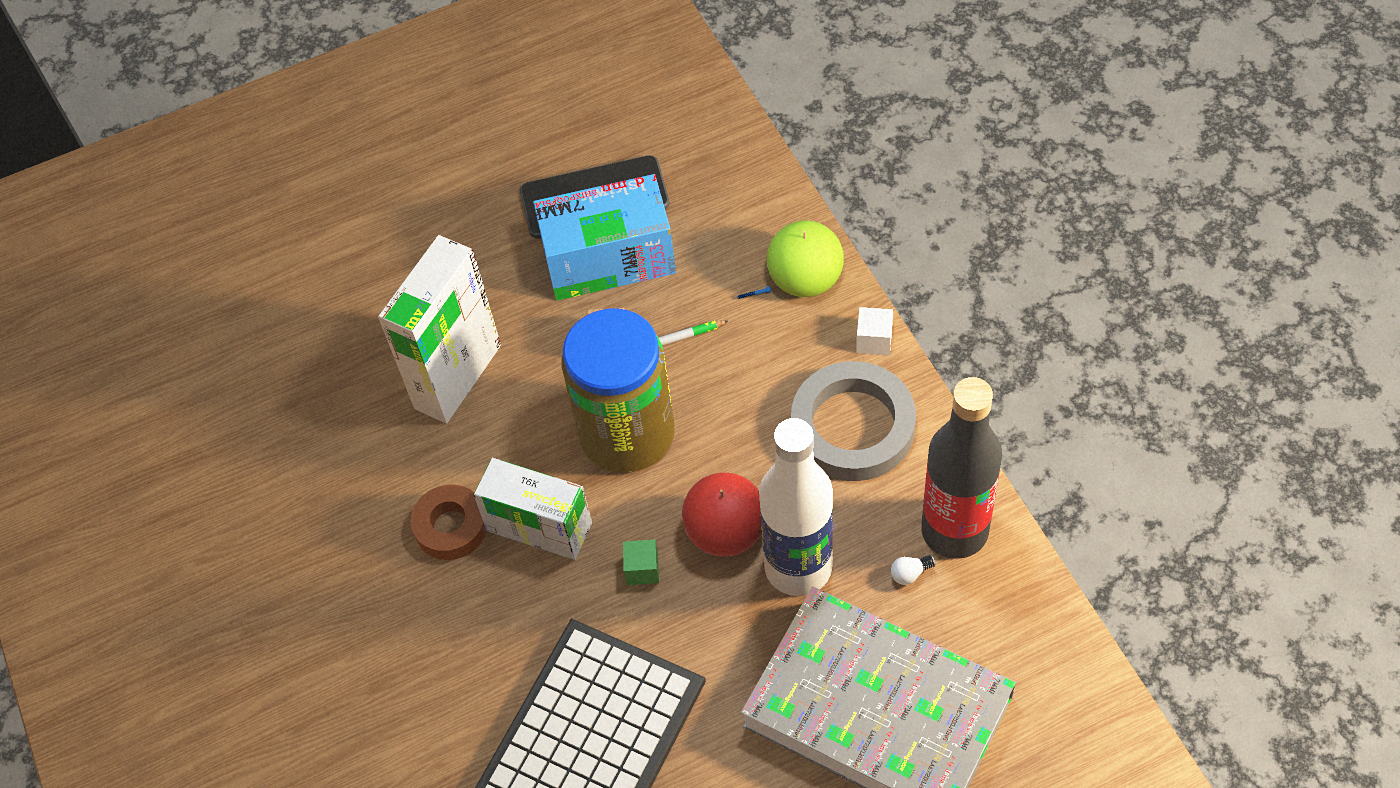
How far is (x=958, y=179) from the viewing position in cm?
274.5

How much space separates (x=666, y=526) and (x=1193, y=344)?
1.25 metres

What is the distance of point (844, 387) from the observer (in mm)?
1637

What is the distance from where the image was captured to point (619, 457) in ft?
5.20

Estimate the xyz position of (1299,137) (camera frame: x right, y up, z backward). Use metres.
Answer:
(0.934, 0.400, -2.746)

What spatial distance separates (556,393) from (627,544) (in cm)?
19.2

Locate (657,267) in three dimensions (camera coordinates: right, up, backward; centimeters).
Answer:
(-4.1, 12.3, -171.1)

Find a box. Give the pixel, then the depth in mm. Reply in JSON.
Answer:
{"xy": [605, 237], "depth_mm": 1663}

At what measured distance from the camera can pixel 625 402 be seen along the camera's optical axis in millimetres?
1505

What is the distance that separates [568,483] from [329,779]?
0.32 metres

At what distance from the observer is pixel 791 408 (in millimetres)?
1612

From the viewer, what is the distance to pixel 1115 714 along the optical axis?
57.76 inches

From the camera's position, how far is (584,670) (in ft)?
4.92

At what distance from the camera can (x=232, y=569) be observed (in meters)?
1.59

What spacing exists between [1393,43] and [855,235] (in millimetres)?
941

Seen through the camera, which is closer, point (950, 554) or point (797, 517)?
point (797, 517)

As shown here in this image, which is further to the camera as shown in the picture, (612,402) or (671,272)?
(671,272)
